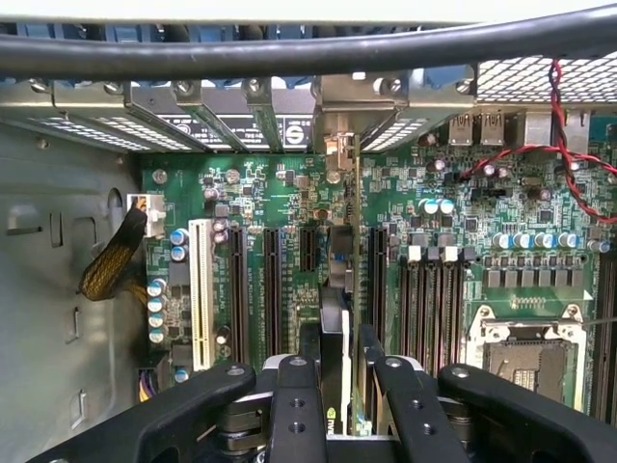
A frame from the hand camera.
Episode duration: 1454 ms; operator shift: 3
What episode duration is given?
1454 ms
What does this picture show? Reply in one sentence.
A black robotic gripper reaches into an open computer case, over a green circuit board with slots, connectors and cables.
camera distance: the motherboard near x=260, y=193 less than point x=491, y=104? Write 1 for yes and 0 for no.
0
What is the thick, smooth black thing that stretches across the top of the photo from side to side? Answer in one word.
Cable
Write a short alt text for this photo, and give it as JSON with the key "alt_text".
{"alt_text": "Black gripper working inside an open metal computer case"}
